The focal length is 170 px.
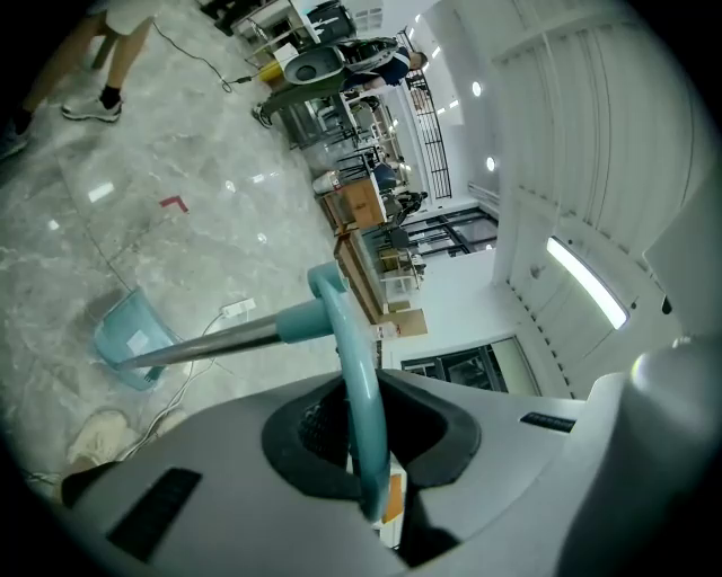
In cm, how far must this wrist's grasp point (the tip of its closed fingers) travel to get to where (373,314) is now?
295.7

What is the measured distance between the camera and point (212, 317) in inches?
24.49

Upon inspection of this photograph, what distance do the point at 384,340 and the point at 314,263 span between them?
7.030 feet

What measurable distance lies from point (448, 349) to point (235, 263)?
10.296 feet

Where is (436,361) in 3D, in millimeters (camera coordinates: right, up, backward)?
(1362, -1357, -2839)

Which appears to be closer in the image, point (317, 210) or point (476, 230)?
point (317, 210)

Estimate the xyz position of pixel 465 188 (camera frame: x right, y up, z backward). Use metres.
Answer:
(4.281, 4.078, -5.840)

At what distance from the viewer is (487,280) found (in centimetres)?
322.2

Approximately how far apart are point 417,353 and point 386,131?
723.4 cm

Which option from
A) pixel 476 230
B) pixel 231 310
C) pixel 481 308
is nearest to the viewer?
pixel 231 310

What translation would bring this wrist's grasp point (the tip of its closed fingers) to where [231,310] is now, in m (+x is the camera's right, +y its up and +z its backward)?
(-0.646, -0.061, -0.611)

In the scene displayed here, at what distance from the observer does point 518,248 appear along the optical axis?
92.71 inches

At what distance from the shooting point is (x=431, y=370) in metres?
2.796

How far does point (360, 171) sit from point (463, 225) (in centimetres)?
492.9

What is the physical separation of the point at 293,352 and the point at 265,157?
1587 millimetres

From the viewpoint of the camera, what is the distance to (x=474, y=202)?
5.666 metres

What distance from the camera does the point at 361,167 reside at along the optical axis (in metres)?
2.145

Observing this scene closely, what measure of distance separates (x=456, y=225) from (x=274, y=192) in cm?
612.2

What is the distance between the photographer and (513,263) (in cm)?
260.2

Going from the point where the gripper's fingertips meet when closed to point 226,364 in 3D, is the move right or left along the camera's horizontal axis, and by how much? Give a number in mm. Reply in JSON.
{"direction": "left", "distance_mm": 628}

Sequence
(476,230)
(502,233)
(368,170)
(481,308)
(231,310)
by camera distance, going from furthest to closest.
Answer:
(476,230)
(481,308)
(502,233)
(368,170)
(231,310)

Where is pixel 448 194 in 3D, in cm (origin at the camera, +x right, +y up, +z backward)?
(359.9, 386.2, -612.8)

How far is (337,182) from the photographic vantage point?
188.6 centimetres

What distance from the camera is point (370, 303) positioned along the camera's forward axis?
9.667 ft

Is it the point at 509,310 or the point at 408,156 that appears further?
the point at 408,156

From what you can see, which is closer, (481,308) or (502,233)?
(502,233)

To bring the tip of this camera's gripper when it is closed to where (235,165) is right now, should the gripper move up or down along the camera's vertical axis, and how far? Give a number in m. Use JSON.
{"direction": "up", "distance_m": 0.858}
